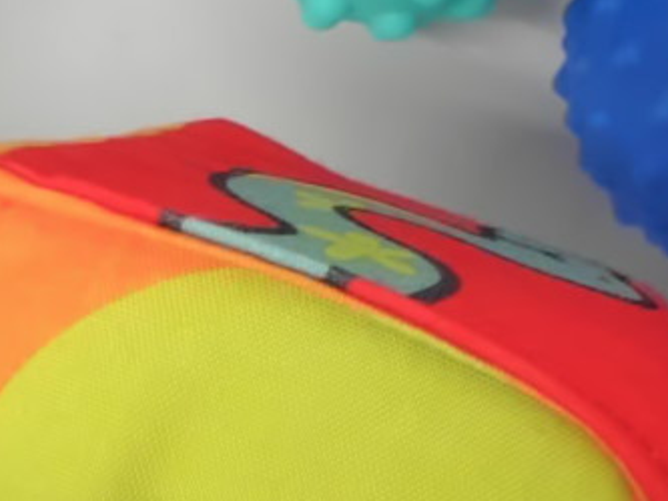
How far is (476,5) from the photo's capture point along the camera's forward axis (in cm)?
19.6

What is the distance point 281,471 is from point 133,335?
0.017 m

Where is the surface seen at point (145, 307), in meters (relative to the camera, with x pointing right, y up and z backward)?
(-0.016, -0.005, -0.087)

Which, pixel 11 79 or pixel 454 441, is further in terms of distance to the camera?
pixel 11 79

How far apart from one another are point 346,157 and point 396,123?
1.4 centimetres

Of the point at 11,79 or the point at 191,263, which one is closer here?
the point at 191,263

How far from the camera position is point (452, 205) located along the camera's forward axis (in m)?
0.246

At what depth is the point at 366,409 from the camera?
0.087 m

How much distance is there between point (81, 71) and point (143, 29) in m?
0.018

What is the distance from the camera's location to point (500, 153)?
0.799 feet

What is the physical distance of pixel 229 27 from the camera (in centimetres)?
23.9

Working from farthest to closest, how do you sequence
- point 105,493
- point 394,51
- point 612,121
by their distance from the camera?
point 394,51 → point 612,121 → point 105,493

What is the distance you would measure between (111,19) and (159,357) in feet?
0.553

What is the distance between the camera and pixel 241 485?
0.281ft

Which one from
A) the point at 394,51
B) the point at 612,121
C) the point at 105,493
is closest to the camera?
the point at 105,493

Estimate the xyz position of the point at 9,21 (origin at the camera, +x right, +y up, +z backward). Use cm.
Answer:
(-7.5, 5.3, -24.0)

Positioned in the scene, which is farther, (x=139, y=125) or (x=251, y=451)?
(x=139, y=125)

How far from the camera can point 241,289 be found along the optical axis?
88 millimetres

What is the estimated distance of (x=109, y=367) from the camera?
0.087m

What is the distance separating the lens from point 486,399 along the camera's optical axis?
0.286 ft

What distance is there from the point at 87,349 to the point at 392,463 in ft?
0.092

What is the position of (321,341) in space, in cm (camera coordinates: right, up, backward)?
(-0.1, -0.8, -8.7)

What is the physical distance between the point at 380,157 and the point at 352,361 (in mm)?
161
